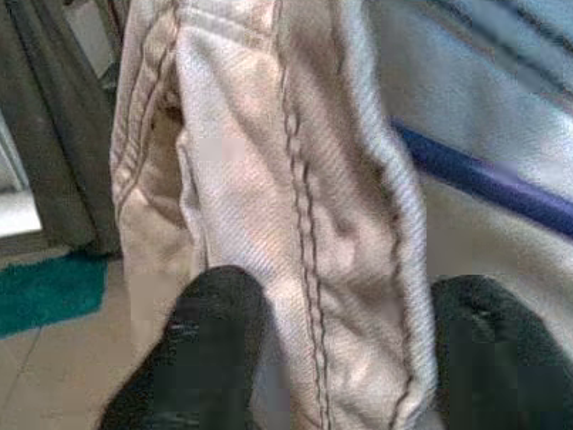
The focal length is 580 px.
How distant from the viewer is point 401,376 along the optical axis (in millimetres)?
89

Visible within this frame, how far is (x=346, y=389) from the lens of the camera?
0.10m

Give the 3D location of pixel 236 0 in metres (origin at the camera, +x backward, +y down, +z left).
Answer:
(-0.105, -0.038, 0.009)

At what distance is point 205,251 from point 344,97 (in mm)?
50

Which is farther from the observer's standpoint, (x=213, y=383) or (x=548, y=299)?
(x=548, y=299)

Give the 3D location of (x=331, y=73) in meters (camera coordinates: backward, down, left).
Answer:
(-0.086, -0.021, -0.007)

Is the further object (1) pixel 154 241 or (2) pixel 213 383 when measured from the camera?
(1) pixel 154 241

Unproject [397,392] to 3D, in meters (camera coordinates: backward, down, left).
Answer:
(-0.090, 0.028, -0.018)

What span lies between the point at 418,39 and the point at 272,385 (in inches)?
2.71

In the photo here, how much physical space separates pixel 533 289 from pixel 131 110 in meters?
0.10

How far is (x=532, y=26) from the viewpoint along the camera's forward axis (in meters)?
0.10

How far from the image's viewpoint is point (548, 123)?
3.99 inches

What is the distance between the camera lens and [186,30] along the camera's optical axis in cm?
11.1

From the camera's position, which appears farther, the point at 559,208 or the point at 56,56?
the point at 56,56

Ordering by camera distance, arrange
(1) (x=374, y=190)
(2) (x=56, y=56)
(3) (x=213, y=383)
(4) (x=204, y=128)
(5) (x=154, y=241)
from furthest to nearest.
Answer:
(2) (x=56, y=56) → (5) (x=154, y=241) → (4) (x=204, y=128) → (1) (x=374, y=190) → (3) (x=213, y=383)

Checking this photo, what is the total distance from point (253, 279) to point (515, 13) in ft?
0.21

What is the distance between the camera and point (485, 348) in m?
0.07

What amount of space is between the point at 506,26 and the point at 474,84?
0.01 metres

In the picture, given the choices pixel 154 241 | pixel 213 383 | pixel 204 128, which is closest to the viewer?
pixel 213 383

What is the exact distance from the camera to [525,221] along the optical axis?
10.4 centimetres

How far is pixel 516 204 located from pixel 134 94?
0.09m

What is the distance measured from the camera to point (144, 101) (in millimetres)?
135

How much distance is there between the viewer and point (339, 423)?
0.10 metres
